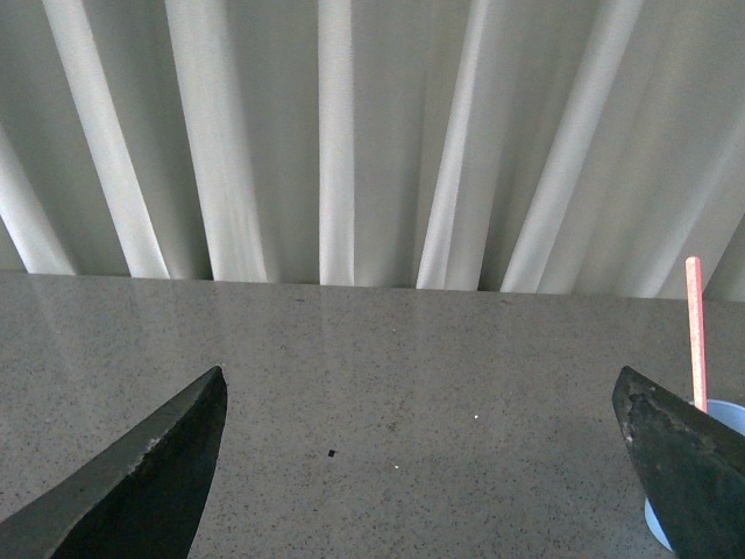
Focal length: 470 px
Query: The gripper tips — how far from the blue cup, in inches?
Result: 13.4
